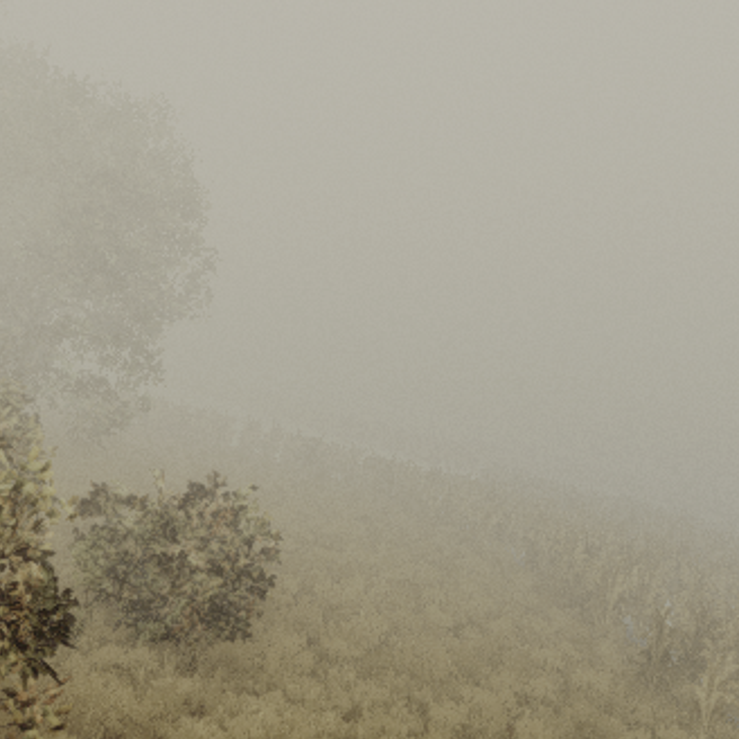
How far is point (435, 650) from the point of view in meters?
13.3

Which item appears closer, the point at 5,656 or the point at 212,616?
the point at 5,656

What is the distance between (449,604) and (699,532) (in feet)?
75.8

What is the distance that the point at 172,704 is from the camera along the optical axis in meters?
9.25

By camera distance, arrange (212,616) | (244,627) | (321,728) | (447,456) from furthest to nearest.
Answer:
1. (447,456)
2. (244,627)
3. (212,616)
4. (321,728)

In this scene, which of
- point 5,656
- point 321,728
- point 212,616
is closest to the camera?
point 5,656

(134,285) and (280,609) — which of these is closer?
(280,609)

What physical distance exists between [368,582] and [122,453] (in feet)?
43.2

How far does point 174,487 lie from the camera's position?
70.7 ft

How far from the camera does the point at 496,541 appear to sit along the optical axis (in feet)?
81.8

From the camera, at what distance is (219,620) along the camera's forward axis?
450 inches

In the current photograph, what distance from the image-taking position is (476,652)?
13.9 m

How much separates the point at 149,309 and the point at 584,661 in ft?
52.7

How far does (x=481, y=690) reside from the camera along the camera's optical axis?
11372 mm

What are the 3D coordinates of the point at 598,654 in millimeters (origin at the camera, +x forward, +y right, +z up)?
(15510, 4800, -5867)

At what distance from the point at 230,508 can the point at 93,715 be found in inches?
148

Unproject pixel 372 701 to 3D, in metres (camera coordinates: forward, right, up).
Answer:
(10.97, 0.08, -4.75)

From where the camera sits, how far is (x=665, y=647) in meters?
14.2

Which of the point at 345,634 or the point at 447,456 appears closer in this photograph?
the point at 345,634

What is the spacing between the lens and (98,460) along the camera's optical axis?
24.0 meters

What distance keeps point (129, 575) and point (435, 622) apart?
6387 millimetres

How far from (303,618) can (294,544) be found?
5.81 meters
